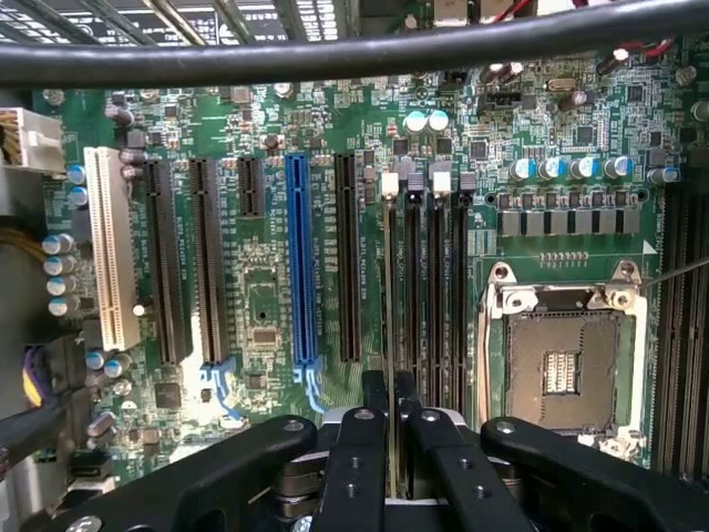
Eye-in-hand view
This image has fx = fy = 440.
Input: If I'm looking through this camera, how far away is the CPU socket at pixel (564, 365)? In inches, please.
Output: 7.8 inches.
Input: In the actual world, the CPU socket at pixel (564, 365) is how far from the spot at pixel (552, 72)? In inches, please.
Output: 5.1 inches.
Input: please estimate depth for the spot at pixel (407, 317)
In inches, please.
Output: 7.7 inches.
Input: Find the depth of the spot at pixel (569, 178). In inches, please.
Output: 7.5 inches.
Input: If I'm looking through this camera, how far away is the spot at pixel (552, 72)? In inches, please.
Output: 7.3 inches.
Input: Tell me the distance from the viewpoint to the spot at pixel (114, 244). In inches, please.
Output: 7.1 inches.
